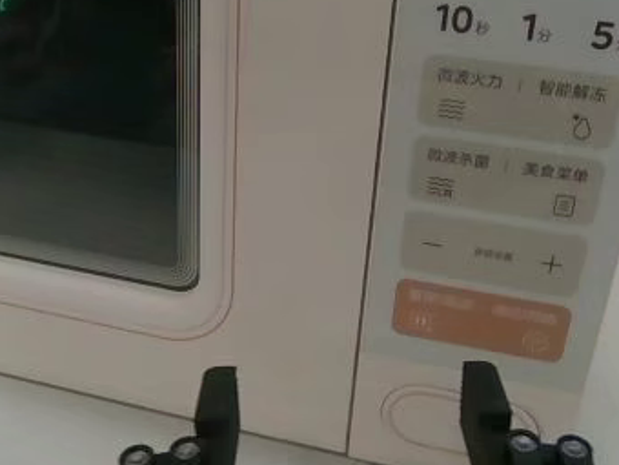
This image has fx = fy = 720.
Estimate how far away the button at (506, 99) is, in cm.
21.2
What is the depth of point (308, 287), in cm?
25.9
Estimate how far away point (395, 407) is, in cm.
26.9
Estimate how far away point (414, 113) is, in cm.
22.6
